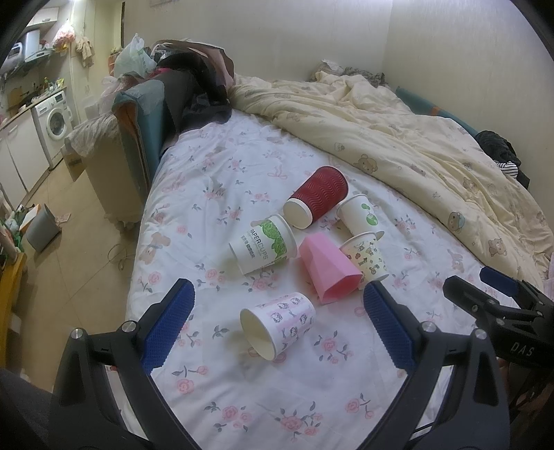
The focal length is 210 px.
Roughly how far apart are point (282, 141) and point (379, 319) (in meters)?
0.639

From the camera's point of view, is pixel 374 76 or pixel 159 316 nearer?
pixel 159 316

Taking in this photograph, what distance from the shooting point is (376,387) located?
7.71 inches

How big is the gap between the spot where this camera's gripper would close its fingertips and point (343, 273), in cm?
15.5

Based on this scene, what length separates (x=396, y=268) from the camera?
0.350 meters

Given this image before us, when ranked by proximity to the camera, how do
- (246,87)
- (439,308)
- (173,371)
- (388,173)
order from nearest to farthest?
(173,371) < (439,308) < (388,173) < (246,87)

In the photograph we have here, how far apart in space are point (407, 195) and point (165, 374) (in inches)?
24.11

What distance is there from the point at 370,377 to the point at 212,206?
0.396 meters

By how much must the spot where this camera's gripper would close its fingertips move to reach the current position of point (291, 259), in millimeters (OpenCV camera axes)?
(21, 25, 211)

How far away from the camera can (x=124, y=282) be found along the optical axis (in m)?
0.718

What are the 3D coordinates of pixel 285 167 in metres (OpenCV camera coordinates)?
(0.017, -0.139, 0.529)

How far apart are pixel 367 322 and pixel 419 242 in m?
0.233

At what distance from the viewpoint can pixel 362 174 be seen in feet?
1.800

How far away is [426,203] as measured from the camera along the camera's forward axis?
0.444 meters

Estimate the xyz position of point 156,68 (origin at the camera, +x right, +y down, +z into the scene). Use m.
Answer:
(-0.607, -0.765, 0.721)

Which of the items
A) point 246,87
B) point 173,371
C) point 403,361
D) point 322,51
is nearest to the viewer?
point 403,361

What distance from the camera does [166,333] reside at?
0.076 meters

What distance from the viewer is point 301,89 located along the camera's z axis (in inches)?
41.16

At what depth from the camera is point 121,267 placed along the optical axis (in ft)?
2.497

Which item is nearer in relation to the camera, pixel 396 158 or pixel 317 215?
pixel 317 215

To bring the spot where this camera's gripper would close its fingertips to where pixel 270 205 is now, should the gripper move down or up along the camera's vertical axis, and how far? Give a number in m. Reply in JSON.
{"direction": "up", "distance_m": 0.069}

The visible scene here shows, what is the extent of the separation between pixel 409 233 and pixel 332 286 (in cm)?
26.8

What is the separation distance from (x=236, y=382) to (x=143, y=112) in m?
0.522

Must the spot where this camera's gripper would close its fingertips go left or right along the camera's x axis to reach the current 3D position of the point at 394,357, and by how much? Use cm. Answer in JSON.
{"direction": "right", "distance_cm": 4.9}

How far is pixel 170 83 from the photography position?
0.490 meters

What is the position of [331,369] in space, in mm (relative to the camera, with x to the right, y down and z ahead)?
(69, 190, 221)

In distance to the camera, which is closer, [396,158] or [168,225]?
[168,225]
